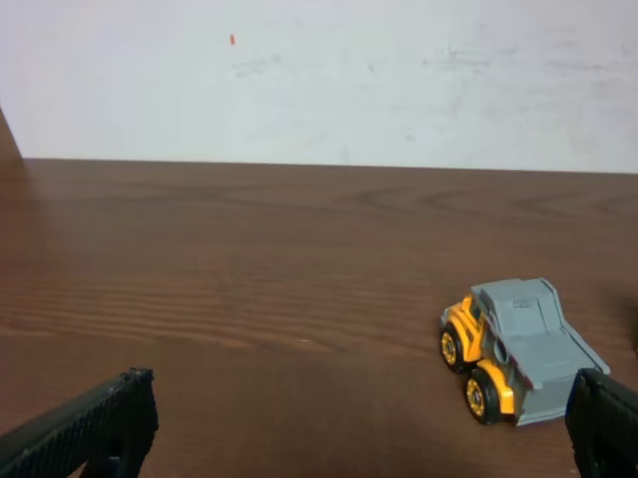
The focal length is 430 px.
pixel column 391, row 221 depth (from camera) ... 0.485 metres
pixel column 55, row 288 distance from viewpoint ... 0.414 metres
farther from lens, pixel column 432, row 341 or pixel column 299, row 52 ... pixel column 299, row 52
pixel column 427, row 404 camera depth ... 0.281 metres
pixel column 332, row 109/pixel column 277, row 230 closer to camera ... pixel column 277, row 230
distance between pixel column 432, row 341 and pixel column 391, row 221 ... 0.187 metres
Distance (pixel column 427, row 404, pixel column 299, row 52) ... 0.451 metres
